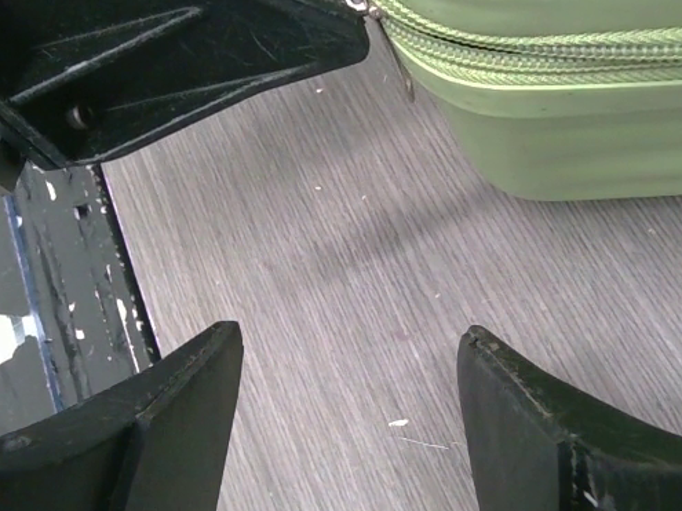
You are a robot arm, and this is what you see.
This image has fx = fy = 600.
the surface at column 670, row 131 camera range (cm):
14
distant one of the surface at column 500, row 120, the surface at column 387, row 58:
surface at column 387, row 58
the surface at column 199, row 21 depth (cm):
13
